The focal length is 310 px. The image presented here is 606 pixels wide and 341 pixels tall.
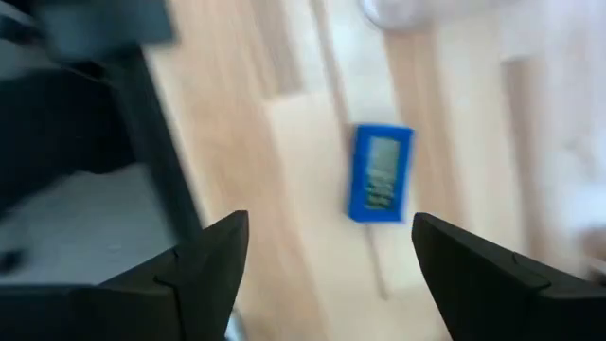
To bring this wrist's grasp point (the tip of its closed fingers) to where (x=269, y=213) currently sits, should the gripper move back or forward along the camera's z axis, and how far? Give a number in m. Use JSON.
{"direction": "forward", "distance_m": 0.081}

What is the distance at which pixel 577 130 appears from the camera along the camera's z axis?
0.819ft

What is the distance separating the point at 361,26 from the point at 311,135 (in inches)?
2.90

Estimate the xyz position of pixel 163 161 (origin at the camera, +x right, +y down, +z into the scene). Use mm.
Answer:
(-78, -6, 169)

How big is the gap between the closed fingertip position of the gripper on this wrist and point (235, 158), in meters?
0.091

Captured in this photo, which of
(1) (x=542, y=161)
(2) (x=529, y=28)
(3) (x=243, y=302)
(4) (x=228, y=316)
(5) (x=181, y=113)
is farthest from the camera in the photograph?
(1) (x=542, y=161)

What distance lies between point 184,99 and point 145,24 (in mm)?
41

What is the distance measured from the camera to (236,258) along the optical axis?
9.1 cm

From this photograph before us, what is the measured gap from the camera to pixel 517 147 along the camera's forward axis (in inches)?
9.22

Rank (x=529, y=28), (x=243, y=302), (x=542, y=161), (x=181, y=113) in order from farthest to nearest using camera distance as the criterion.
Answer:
(x=542, y=161) > (x=529, y=28) > (x=243, y=302) > (x=181, y=113)

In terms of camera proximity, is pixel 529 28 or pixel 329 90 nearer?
pixel 329 90

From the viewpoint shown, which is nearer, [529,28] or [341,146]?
[341,146]

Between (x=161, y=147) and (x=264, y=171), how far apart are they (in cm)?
5.9

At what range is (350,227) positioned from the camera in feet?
0.675

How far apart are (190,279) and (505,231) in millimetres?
258

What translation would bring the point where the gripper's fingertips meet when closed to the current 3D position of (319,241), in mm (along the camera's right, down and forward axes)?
(-1, 27, 92)

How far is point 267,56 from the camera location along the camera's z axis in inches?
6.94

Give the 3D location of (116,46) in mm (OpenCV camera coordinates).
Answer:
(-93, -62, 150)

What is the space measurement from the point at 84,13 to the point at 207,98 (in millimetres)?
66

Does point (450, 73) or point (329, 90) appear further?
point (450, 73)

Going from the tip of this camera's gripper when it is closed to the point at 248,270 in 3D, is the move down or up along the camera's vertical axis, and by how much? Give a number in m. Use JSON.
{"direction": "down", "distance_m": 0.043}

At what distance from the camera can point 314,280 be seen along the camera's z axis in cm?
20.5

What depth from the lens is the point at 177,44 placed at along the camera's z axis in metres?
0.163

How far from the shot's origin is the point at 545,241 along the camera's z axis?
25.7 cm

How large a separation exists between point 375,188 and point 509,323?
13.3 cm

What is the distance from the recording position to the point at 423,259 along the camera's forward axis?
3.86 inches

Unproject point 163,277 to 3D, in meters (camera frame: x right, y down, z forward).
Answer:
(-0.028, 0.021, 0.060)
